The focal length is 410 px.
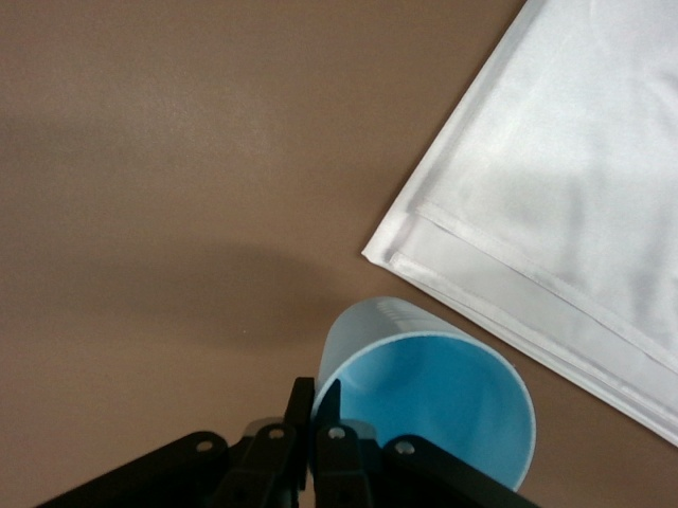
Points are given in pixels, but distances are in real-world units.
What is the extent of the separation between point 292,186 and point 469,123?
4.77 inches

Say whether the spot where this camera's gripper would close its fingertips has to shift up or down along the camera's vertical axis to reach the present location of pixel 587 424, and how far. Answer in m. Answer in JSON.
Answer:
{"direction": "down", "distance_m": 0.059}

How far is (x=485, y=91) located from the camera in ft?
0.855

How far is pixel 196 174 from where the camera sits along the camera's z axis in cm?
26.3

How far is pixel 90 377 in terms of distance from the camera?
0.282 metres

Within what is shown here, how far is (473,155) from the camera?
0.267m

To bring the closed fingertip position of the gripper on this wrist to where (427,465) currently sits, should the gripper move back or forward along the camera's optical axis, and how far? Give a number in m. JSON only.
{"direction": "back", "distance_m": 0.062}

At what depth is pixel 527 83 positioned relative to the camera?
260 mm

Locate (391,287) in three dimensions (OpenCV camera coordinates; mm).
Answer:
(33, 19, 277)

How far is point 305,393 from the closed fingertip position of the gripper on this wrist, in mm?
22

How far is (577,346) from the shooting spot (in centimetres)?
28.1

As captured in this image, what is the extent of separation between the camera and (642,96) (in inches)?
10.23

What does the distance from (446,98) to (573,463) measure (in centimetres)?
27.9

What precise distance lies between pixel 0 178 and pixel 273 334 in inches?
7.89

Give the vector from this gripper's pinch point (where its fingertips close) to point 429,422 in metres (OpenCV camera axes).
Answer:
(0.051, 0.014, 0.024)

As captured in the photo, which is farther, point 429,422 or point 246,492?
point 429,422

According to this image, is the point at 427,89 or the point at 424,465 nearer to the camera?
the point at 424,465

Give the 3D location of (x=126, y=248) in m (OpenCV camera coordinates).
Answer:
(-0.142, -0.007, 0.268)

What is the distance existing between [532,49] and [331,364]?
0.238m

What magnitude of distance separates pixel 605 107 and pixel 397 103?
133 millimetres

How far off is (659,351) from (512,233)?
5.42 inches

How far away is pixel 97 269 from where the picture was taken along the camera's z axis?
0.270 metres

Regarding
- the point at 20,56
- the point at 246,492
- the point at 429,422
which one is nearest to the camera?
the point at 246,492

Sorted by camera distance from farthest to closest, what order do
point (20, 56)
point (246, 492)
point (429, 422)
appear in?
1. point (20, 56)
2. point (429, 422)
3. point (246, 492)

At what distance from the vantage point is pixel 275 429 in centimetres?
12.0

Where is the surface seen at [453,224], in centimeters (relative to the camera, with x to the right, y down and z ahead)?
(7.3, -2.2, 27.0)

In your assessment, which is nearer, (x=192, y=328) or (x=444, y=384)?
(x=444, y=384)
